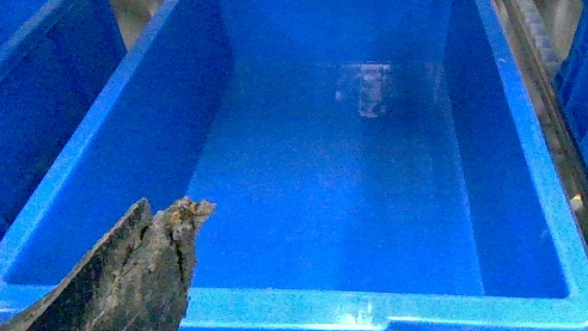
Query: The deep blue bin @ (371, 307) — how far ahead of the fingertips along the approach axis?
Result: Roughly 3.4 in.
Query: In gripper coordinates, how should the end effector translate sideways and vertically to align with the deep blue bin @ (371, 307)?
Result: 0.1 in left, 5.5 in down.
